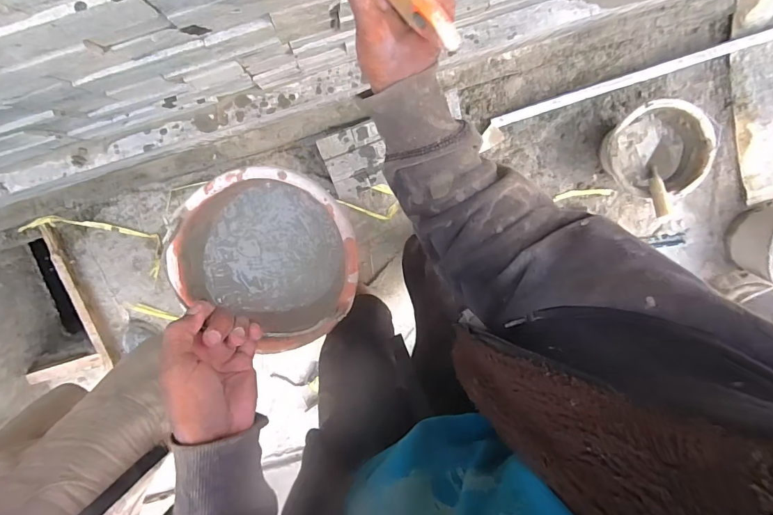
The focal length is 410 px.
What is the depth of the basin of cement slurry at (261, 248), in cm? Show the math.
Edge pixels: (165, 259), (359, 259)
True span ≈ 25.6 cm
Apparent span = 359 - 165 = 194 px
Distance = focal length · true span / apparent span = 410 · 25.6 / 194 = 54.1 cm
